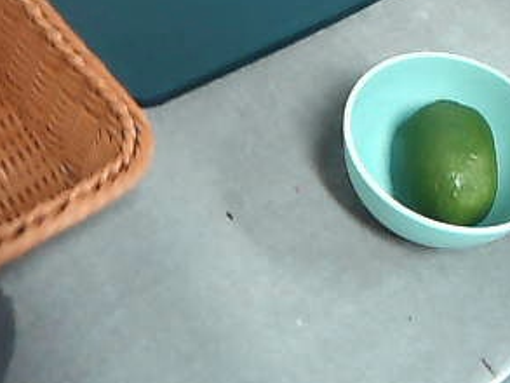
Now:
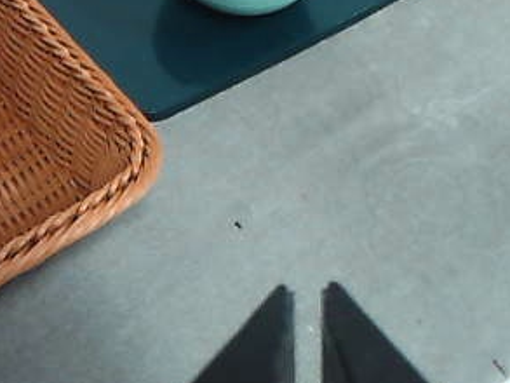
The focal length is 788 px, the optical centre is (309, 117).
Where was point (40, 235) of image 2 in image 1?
[29, 222]
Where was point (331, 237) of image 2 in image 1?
[323, 231]
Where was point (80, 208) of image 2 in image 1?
[70, 195]
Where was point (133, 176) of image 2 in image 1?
[124, 166]
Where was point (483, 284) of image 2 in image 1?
[474, 282]
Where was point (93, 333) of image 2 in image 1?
[79, 322]
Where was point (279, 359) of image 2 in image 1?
on the gripper
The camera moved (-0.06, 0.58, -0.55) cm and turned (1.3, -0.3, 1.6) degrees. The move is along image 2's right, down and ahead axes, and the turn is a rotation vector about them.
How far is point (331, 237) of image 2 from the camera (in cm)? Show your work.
Match in image 1: (323, 231)
Lens distortion: small
Corrected for the turn = (323, 231) rotated by (-1.3, 0.3, -1.6) degrees = (331, 249)
Shift in y = 249 - 237 = 12 px
Pixels from centre = 249 - 117 = 132 px
Depth = (focal length · move down - pixels from centre · move ahead) / shift = (788 · 0.58 - 132 · (-0.55)) / 12 = (457.04 - (-72.6)) / 12 = 529.64 / 12 = 44.1 cm
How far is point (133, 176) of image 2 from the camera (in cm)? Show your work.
Match in image 1: (124, 166)
Lens distortion: small
Corrected for the turn = (124, 166) rotated by (-1.3, 0.3, -1.6) degrees = (130, 189)
Shift in y = 189 - 176 = 13 px
Pixels from centre = 189 - 117 = 72 px
Depth = (focal length · move down - pixels from centre · move ahead) / shift = (788 · 0.58 - 72 · (-0.55)) / 13 = (457.04 - (-39.6)) / 13 = 496.64 / 13 = 38.2 cm
